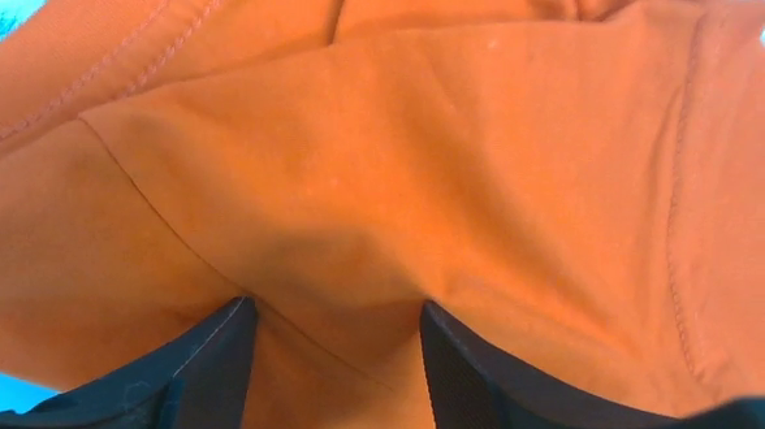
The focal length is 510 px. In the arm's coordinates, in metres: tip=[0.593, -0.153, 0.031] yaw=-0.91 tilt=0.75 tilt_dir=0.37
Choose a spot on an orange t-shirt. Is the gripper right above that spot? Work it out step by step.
Orange t-shirt: at (344, 128)
Where the gripper would land: (333, 310)
Gap right in the image ≈ 0.003 m
Gap up in the image ≈ 0.053 m
Image right, in the arm's axes = (cos(yaw), sin(yaw)) = (cos(-0.91), sin(-0.91)) = (0.614, -0.790)
Image up, in the arm's axes = (-sin(yaw), cos(yaw)) = (0.790, 0.614)
Move = gap right × image right + gap up × image up = 0.003 × (0.614, -0.790) + 0.053 × (0.790, 0.614) = (0.044, 0.030) m
Target = tip + move = (0.593, -0.153) + (0.044, 0.030) = (0.637, -0.123) m
Distance to move = √(0.044² + 0.030²) = 0.053 m
Lined up (within 0.02 m)? 0.053 ≥ 0.02, so no
